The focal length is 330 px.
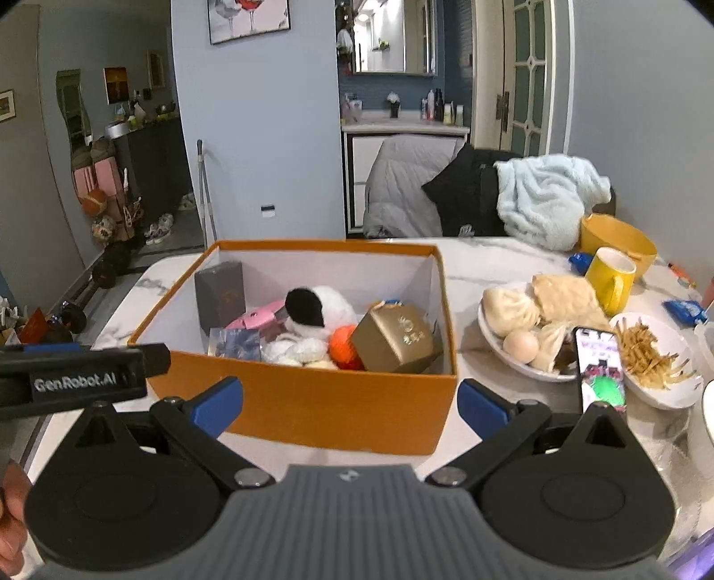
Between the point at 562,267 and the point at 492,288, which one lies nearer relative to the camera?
the point at 492,288

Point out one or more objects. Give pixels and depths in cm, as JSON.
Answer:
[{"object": "lit screen", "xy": [600, 370], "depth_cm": 28.8}, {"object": "yellow round bowl", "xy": [620, 239], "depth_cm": 55.7}, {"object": "tabletop", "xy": [491, 263], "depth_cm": 57.3}, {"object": "yellow ceramic mug", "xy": [612, 279], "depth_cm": 39.4}]

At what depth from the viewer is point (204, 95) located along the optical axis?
1.45 m

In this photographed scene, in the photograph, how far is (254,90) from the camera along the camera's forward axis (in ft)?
4.87

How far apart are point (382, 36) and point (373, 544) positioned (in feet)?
8.88

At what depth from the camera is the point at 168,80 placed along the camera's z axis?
287.7 centimetres

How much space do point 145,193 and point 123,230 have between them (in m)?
0.42

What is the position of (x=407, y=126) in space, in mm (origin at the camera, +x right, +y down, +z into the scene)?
(316, -1041, 1785)

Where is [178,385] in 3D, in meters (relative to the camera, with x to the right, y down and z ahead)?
(-0.160, 0.077, 0.270)

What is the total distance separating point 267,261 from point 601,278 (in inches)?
19.52

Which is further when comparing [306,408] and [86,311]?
[86,311]

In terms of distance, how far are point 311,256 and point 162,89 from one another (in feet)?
13.19

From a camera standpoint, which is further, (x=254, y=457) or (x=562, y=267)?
(x=562, y=267)

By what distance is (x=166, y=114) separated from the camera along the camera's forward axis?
8.912ft

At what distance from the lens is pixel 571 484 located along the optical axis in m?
0.05

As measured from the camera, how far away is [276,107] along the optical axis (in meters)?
1.56

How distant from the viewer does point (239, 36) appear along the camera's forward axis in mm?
1271

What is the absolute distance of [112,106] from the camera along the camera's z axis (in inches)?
80.91
